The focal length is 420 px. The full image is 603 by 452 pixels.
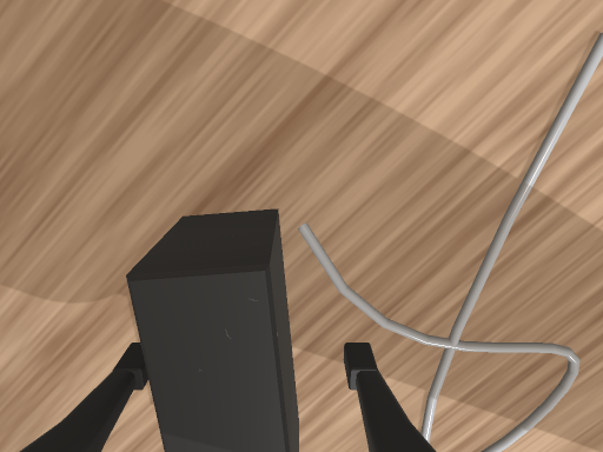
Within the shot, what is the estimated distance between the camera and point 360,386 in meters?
0.130

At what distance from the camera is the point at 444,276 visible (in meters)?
0.190

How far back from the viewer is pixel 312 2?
6.17 inches

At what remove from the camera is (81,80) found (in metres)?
0.164

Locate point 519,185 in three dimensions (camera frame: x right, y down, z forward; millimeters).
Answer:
(92, -17, 176)

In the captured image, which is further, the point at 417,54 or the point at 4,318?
the point at 4,318

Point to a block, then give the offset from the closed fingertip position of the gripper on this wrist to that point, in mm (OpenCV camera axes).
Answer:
(218,334), offset (-6, -14, -29)

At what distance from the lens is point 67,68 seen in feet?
0.532

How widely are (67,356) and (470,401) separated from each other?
199mm

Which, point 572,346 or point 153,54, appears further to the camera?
point 572,346

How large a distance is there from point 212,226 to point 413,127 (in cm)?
9.0

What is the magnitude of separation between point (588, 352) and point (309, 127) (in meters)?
0.173

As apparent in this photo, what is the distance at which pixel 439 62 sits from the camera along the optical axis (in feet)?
0.537

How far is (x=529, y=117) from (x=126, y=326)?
0.199m

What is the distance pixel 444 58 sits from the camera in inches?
6.42

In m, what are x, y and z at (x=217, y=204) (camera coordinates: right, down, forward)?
(-0.036, -0.009, 0.179)

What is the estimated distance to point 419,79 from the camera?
6.51 inches
